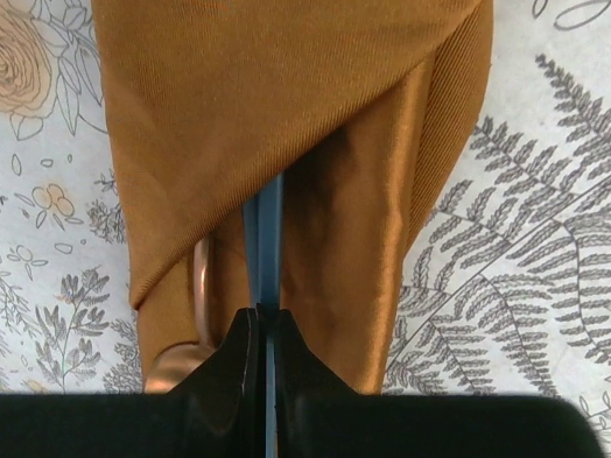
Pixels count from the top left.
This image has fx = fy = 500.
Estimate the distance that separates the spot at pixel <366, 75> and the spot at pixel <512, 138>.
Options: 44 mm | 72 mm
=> 44 mm
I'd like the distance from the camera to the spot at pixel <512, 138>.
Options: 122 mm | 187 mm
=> 122 mm
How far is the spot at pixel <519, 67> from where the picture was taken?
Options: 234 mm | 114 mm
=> 114 mm
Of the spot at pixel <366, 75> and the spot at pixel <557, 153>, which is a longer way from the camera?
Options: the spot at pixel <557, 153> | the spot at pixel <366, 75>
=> the spot at pixel <557, 153>
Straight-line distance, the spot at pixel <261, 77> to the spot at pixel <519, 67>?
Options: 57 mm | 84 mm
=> 57 mm
